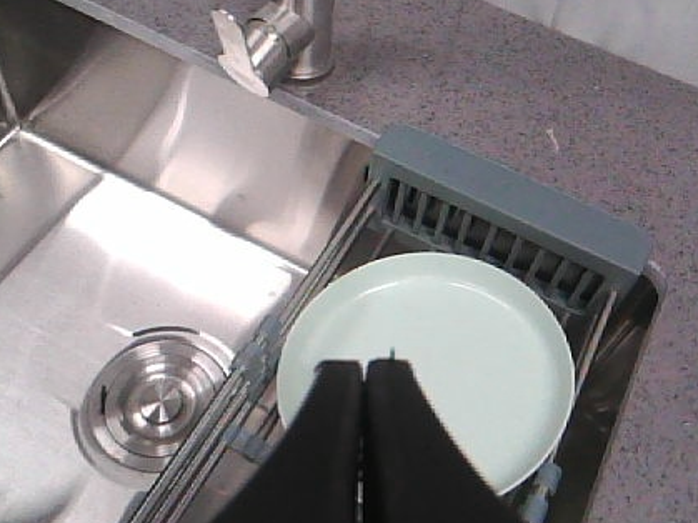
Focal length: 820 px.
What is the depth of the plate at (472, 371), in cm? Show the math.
Real size ≈ 17.6 cm
Edges: (300, 316), (571, 403)
Size in the image = √((571 − 300)² + (403 − 316)²) = 285 px
Distance from the camera = focal length × real size / size in the image = 820 × 17.6 / 285 = 50.6 cm
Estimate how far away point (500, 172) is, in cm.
55.6
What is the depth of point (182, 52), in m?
0.612
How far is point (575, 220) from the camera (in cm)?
53.8
